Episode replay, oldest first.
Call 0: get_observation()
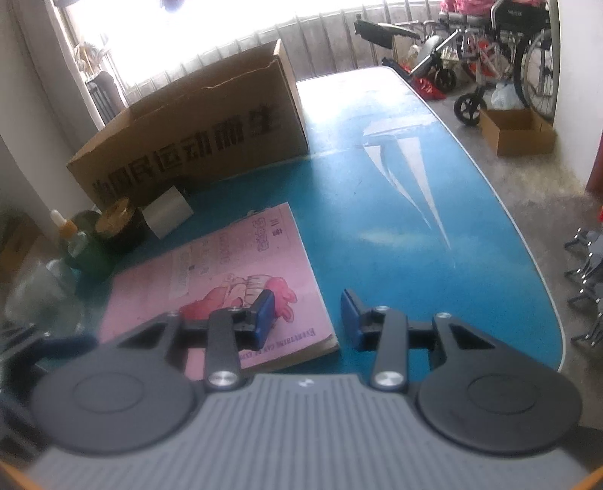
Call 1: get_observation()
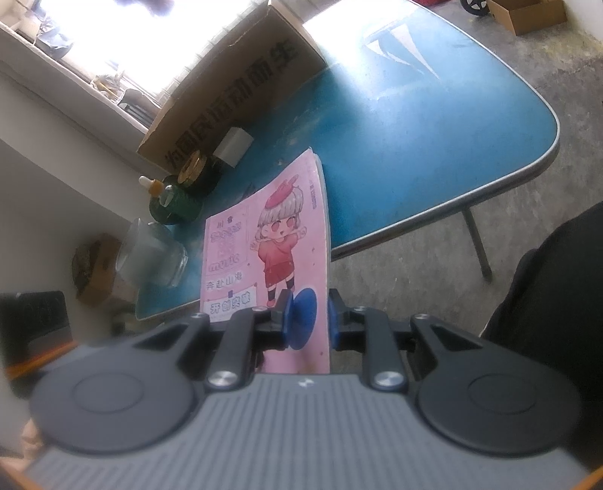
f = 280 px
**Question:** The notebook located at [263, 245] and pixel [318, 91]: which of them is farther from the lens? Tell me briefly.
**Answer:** Pixel [318, 91], I'd say.

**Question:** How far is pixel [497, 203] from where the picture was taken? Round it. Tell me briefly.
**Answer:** Around 57 cm.

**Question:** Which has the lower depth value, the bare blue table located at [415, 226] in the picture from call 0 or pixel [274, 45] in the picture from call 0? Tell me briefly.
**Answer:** The bare blue table located at [415, 226] in the picture from call 0, it seems.

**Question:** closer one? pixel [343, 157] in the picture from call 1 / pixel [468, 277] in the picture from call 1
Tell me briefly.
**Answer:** Pixel [343, 157] in the picture from call 1 is nearer.

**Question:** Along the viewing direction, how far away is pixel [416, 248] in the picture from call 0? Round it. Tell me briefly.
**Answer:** I'd say 18 cm.

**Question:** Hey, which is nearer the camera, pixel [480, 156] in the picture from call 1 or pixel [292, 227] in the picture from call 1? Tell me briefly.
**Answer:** Looks like pixel [480, 156] in the picture from call 1.

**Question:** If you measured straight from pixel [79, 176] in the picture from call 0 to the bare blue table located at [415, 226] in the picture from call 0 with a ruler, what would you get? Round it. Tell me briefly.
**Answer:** I'd say 41 cm.

